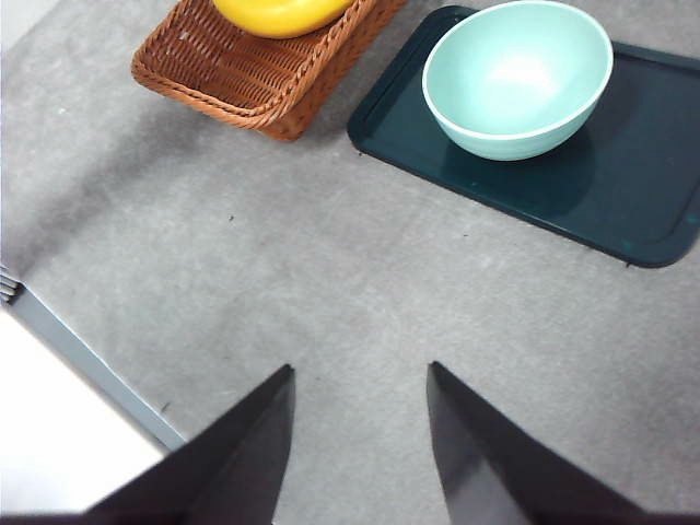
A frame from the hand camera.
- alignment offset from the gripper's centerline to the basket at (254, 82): left: 10.0 centimetres; up: 6.0 centimetres
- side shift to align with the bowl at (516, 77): right: 12.1 centimetres
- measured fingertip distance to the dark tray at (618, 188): 28.0 centimetres
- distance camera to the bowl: 37.9 centimetres
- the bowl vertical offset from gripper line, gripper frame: up: 6.6 centimetres
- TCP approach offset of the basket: 39.8 centimetres
